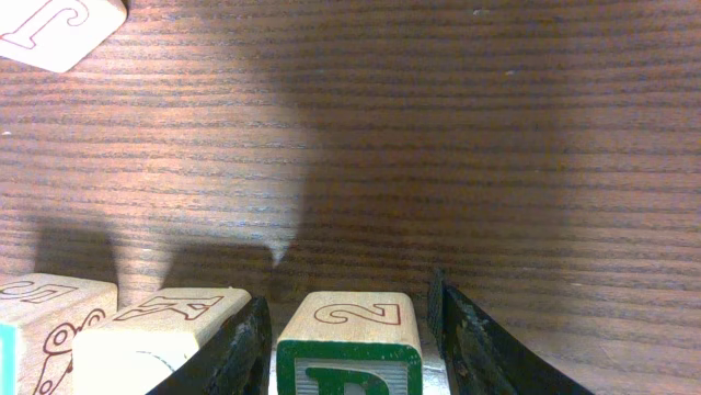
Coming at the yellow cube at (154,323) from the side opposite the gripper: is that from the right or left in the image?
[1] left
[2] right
1
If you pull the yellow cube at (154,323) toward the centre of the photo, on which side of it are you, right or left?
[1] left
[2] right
2
